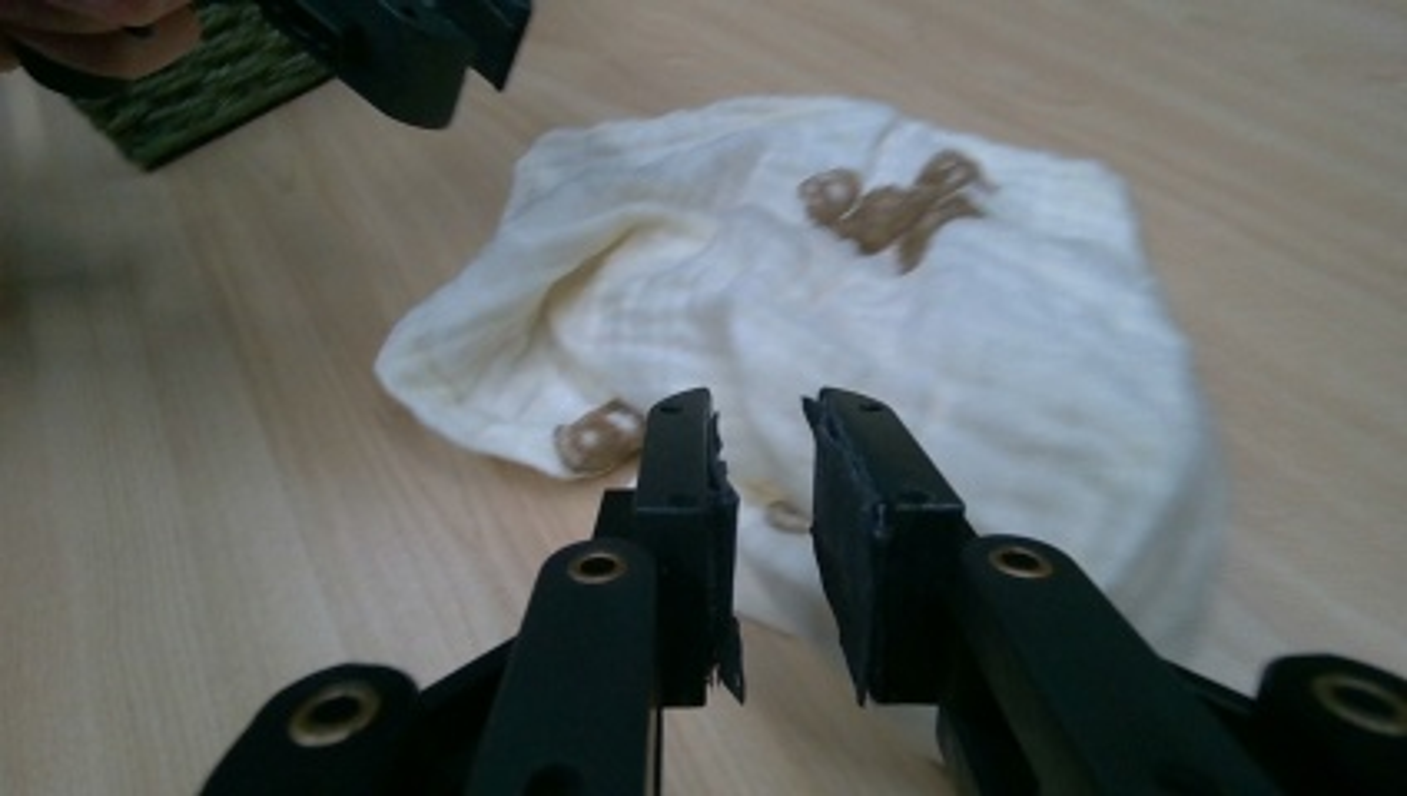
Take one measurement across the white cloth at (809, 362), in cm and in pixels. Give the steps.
Physical size ≈ 19.4 cm
Edge pixels: (464, 269), (1220, 473)
Size in the image = sqrt((1220 - 464)^2 + (473 - 269)^2) = 783 px
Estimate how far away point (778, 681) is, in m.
0.151
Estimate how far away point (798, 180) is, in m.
0.223
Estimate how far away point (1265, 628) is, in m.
0.142
